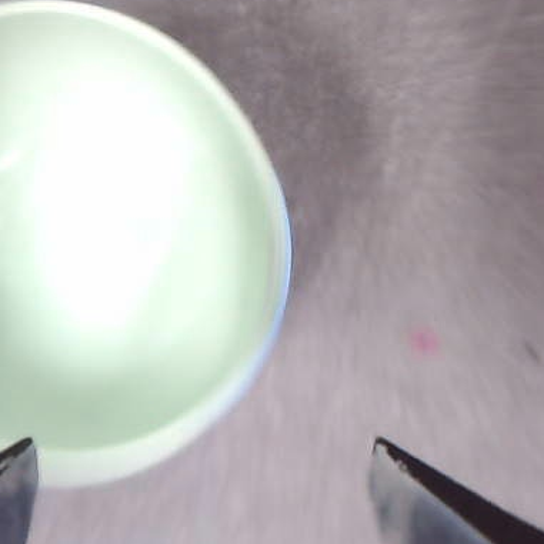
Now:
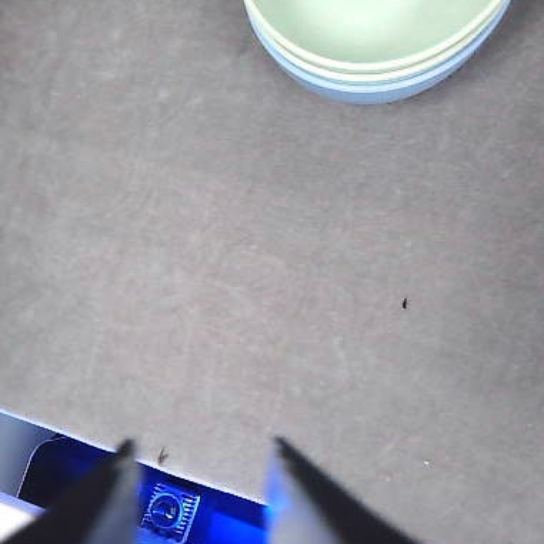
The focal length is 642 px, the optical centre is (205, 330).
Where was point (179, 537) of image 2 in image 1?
on the gripper
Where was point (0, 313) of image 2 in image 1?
out of view
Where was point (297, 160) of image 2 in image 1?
hidden
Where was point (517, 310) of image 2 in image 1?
out of view
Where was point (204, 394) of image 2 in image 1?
out of view
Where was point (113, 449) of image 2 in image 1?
out of view
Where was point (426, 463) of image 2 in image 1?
out of view
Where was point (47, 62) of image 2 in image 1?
out of view
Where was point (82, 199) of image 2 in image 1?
out of view
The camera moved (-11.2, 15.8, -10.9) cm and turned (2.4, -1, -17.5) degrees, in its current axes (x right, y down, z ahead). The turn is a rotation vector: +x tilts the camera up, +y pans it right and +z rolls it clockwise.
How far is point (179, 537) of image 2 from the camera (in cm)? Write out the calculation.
In image 1: it moves with the camera, so can't triangulate
Depth ≈ 9.5 cm
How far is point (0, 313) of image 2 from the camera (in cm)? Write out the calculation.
In image 1: out of view, so can't triangulate
Depth ≈ 41.1 cm
